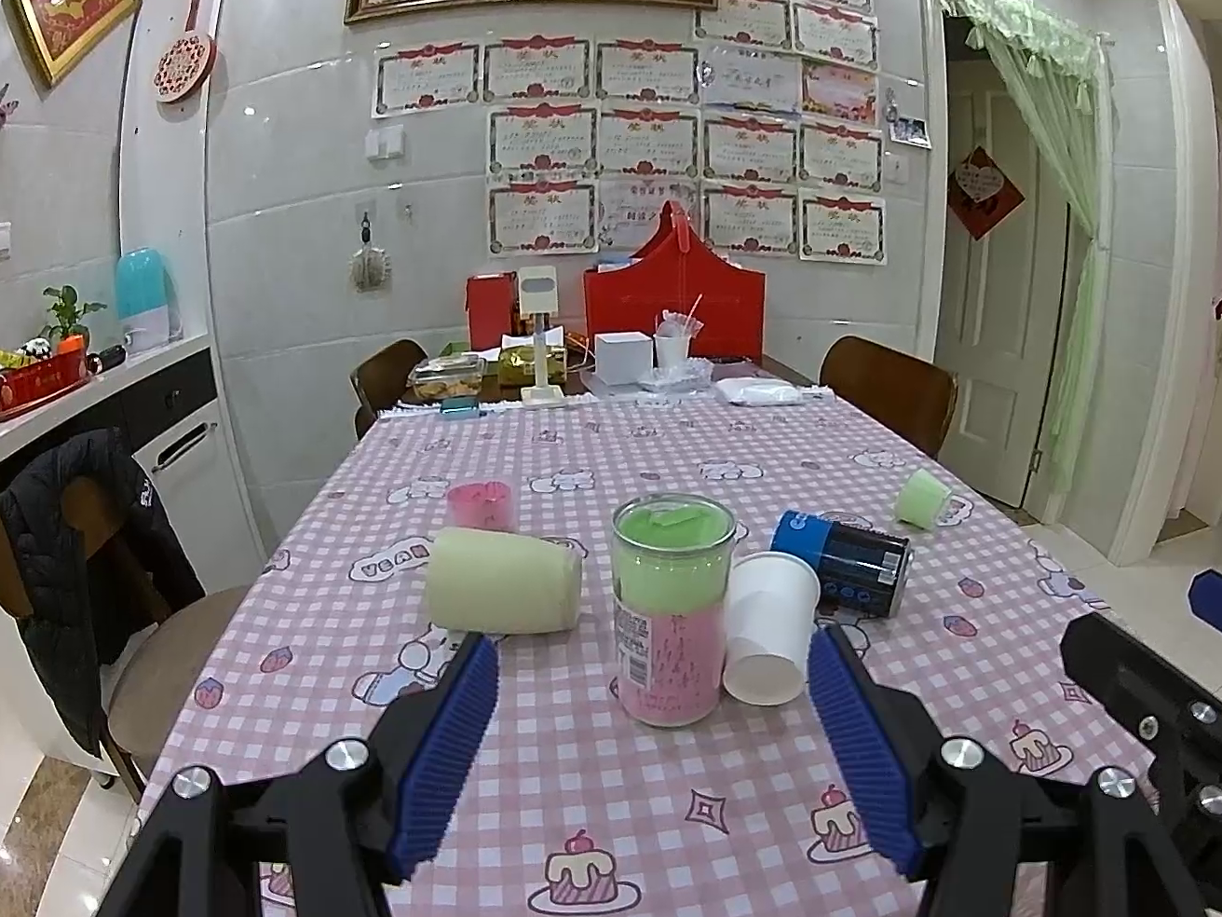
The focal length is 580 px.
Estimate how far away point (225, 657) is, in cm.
35.8
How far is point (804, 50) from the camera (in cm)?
119.7
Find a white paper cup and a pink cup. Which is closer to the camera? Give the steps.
White paper cup: at (772, 590), depth ≈ 37.3 cm
Pink cup: at (477, 505), depth ≈ 47.5 cm
Comparison: 37.3 < 47.5
Closer to the camera: white paper cup
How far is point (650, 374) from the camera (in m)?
1.077
